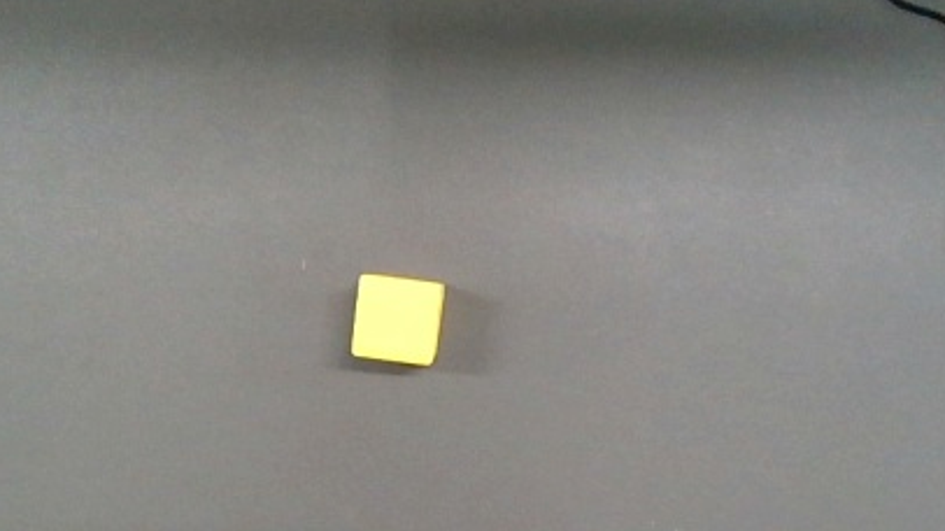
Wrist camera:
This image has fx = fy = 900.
Operator: Planning a pinch grasp on the small bright yellow cube: how wide is it?
Robot: It measures about 52 mm.
Operator: Estimate depth: the small bright yellow cube.
Robot: 550 mm from the camera.
